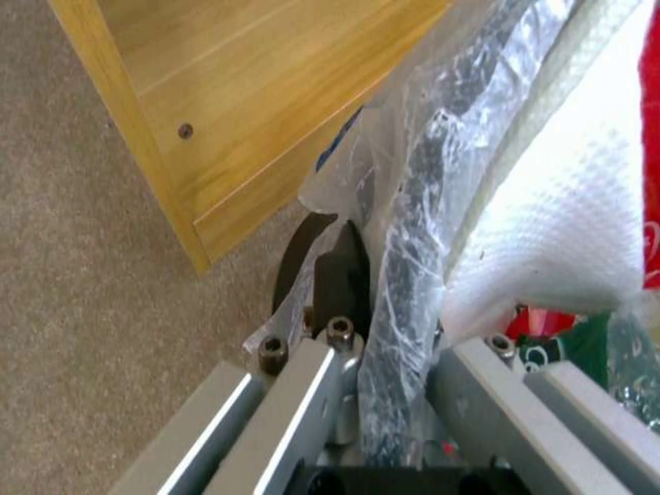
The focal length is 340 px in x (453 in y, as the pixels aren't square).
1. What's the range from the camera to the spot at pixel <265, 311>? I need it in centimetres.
about 38.4 centimetres
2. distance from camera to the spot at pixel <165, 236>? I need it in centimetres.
about 38.8 centimetres
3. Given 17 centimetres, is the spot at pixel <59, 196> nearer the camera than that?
no
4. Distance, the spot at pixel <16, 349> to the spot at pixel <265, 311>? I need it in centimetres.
about 25.2 centimetres
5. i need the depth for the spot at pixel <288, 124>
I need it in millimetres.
about 343 millimetres
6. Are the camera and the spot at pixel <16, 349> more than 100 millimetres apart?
yes
